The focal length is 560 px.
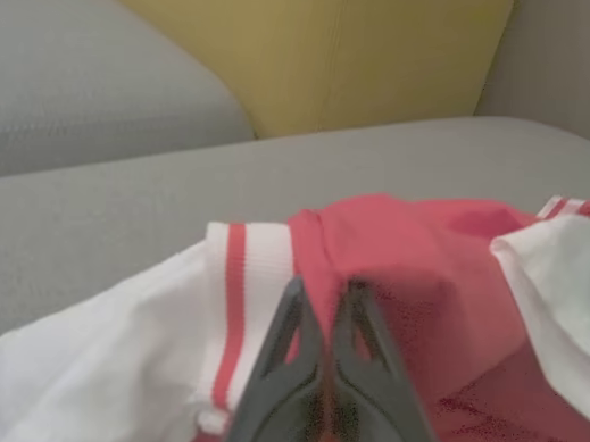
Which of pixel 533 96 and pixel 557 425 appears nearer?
pixel 557 425

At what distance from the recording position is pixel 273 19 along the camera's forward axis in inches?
24.58

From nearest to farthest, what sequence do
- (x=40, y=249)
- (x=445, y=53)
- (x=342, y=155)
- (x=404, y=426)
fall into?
(x=404, y=426)
(x=40, y=249)
(x=342, y=155)
(x=445, y=53)

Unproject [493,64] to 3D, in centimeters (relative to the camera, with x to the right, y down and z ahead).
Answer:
(27.5, -21.6, 75.8)

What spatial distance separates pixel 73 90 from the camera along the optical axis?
528 millimetres

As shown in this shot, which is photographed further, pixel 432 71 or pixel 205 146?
pixel 432 71

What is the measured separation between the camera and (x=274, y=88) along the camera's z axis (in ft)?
2.136

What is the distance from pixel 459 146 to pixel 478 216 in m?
0.343

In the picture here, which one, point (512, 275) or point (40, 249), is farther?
point (40, 249)

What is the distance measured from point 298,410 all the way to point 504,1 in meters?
0.717

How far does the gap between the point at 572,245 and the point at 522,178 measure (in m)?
0.305

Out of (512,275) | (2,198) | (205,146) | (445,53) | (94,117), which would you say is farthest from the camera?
(445,53)

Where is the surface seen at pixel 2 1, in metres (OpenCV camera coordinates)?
(-0.337, -0.254, 0.661)

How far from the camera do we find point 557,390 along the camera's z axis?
5.52 inches

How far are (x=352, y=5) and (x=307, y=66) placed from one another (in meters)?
0.081

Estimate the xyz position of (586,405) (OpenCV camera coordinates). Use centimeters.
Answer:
(7.6, 4.8, 13.9)

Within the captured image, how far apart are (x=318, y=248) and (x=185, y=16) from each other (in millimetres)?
737

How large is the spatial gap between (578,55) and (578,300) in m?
0.625

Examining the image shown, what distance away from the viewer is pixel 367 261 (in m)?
0.100

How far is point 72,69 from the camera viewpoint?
1.804 feet

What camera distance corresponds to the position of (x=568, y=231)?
0.515 ft

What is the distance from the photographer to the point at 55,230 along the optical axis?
0.961 feet

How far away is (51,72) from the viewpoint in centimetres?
53.6
